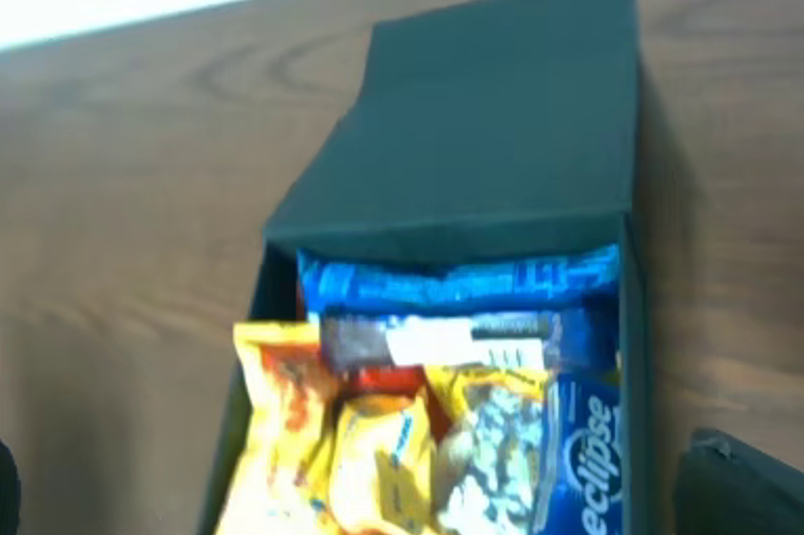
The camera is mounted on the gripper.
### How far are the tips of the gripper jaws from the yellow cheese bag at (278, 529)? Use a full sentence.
The separation between the fingertips and the yellow cheese bag at (278, 529) measures 24.8 cm.

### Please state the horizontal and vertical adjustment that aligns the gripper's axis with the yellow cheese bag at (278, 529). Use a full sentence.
The alignment correction needed for the yellow cheese bag at (278, 529) in the end effector's frame is 3.0 cm to the left and 18.6 cm down.

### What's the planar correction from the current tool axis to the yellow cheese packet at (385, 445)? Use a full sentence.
The sideways and vertical offset from the gripper's axis to the yellow cheese packet at (385, 445) is 1.9 cm to the right and 14.1 cm down.

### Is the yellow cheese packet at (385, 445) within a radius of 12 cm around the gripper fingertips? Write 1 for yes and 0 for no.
0

